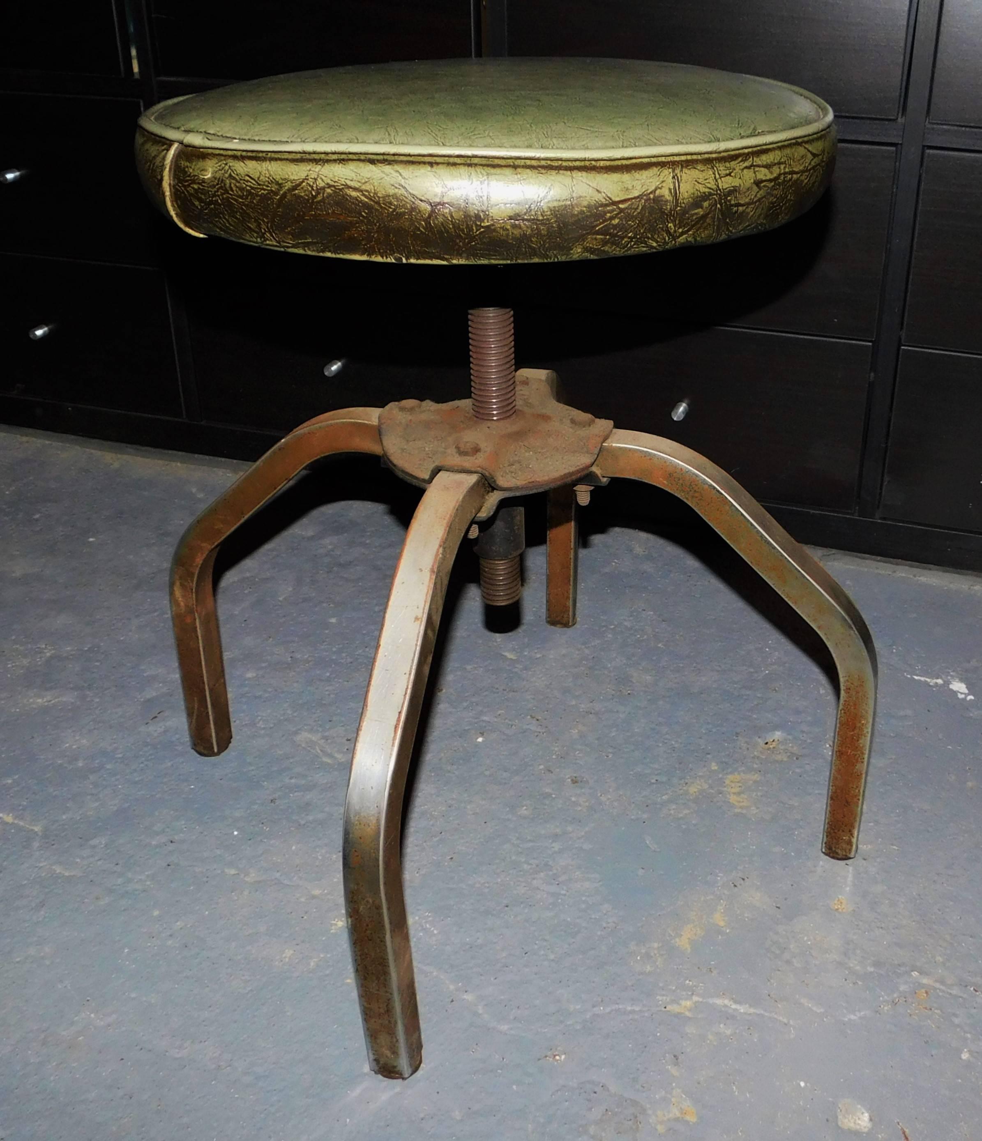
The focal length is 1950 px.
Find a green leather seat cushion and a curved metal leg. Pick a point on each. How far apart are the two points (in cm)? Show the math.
Green leather seat cushion: pixel (490, 161), depth ≈ 90.3 cm
Curved metal leg: pixel (390, 773), depth ≈ 98.0 cm
Gap in the image plane ≈ 29.6 cm
Depth gap = 98.0 - 90.3 = 7.7 cm
Total distance = √(gap in the image plane² + depth gap²) = √(29.6² + 7.7²) = 30.6 cm
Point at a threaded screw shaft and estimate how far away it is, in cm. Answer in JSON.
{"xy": [492, 363], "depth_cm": 111.3}
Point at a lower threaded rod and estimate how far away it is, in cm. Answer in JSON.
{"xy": [501, 556], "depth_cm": 119.9}
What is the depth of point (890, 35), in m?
1.29
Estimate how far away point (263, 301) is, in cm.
161.2
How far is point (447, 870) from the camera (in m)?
1.18
